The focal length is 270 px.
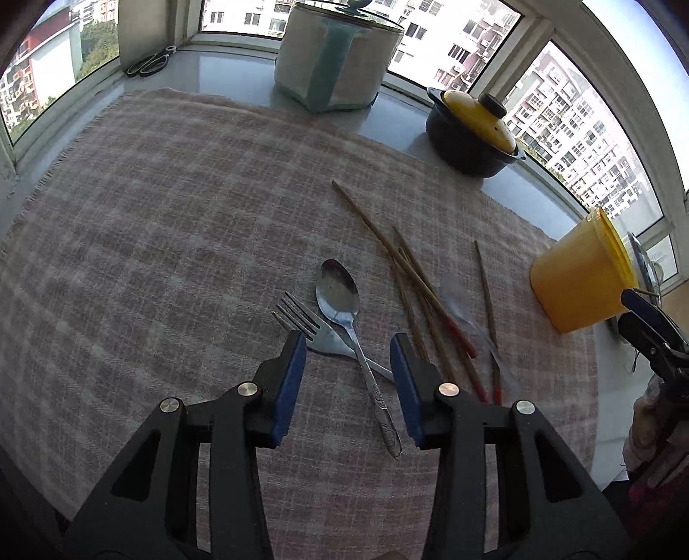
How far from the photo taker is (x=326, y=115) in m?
0.324

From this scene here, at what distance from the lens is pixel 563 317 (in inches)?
10.76

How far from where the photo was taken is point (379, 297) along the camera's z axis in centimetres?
22.5

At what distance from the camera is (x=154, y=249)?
0.582 ft

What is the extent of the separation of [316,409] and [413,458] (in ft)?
0.301

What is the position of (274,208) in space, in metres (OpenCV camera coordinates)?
(-0.065, -0.057, 0.230)

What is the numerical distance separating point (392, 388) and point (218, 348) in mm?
134

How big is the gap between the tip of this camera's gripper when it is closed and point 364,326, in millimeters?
81

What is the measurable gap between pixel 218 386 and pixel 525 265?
1.295ft

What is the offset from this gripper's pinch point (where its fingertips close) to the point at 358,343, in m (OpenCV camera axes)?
(0.010, 0.020, 0.067)

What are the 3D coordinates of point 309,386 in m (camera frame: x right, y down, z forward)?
(-0.026, 0.081, 0.176)

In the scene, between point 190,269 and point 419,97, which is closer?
point 190,269

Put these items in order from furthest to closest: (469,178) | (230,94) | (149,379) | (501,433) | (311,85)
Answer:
(469,178) > (230,94) > (311,85) > (149,379) > (501,433)

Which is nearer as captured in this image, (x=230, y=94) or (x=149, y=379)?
(x=149, y=379)

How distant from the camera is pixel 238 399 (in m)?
0.069

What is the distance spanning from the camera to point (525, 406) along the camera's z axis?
0.204 ft

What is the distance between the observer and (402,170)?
0.312 meters

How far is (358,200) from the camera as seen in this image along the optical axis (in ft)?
0.870

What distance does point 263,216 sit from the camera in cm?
22.3

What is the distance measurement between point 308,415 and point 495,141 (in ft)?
1.301

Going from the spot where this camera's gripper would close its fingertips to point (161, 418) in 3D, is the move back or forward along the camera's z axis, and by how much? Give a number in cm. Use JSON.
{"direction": "back", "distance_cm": 7.5}

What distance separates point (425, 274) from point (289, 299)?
129 millimetres

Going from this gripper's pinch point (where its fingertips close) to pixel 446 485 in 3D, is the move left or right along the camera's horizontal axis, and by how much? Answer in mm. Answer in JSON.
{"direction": "right", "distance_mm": 24}

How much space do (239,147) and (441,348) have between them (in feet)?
0.938

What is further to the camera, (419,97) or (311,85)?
(419,97)

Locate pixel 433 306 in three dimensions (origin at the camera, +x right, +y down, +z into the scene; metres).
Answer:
(0.080, 0.031, 0.231)

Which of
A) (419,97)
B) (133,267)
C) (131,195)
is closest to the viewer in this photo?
(133,267)
